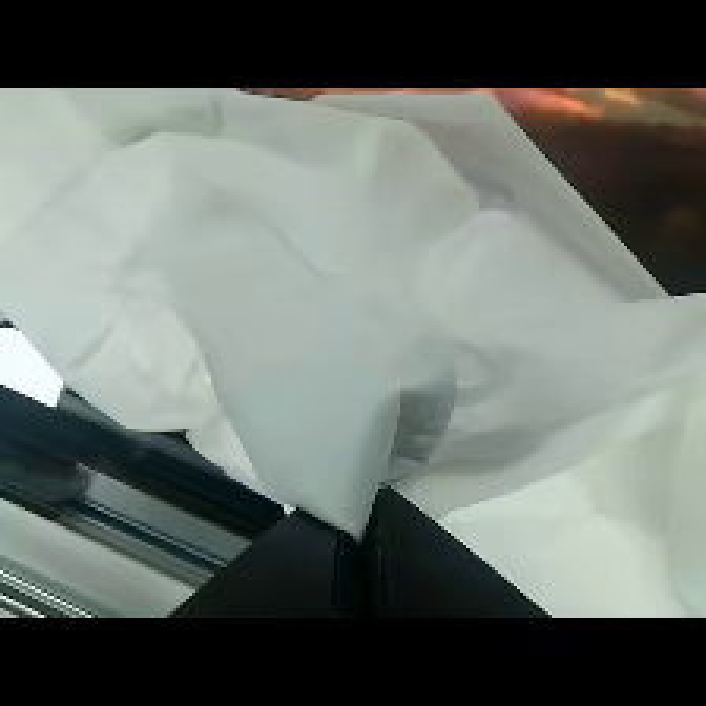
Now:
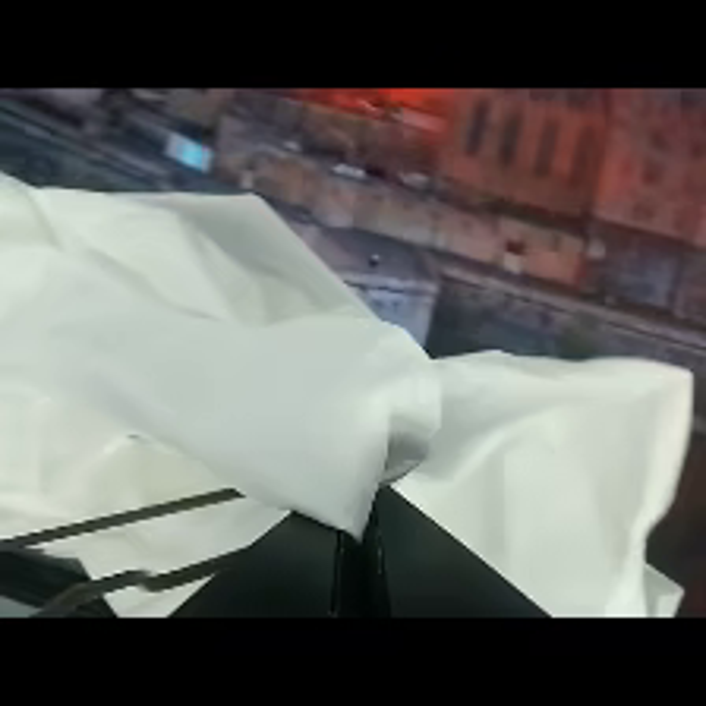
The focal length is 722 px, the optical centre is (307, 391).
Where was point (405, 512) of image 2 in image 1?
on the gripper
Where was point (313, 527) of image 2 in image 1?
on the gripper
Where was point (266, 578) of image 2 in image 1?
on the gripper
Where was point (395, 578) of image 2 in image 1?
on the gripper
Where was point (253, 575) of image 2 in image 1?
on the gripper
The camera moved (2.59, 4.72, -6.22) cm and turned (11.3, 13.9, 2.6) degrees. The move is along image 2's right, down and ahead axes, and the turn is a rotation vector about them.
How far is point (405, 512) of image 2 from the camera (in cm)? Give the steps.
Same point in image 1: it moves with the camera, so can't triangulate
Estimated depth ≈ 14.2 cm
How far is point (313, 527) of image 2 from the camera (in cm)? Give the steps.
Same point in image 1: it moves with the camera, so can't triangulate
Estimated depth ≈ 13.1 cm
